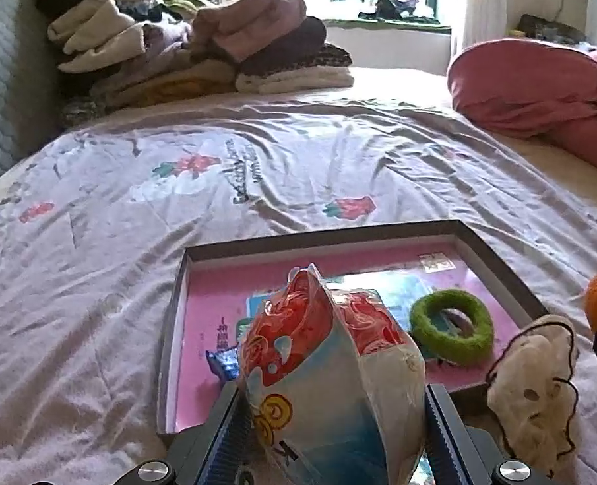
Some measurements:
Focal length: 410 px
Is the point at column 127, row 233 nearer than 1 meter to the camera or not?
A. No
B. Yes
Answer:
B. Yes
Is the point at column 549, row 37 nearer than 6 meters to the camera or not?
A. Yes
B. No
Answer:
A. Yes
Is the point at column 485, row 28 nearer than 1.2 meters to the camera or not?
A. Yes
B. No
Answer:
B. No
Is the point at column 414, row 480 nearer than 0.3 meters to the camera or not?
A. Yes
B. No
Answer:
A. Yes
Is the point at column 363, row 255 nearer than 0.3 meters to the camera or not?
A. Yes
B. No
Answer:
B. No
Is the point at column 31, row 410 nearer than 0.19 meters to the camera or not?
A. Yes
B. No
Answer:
B. No
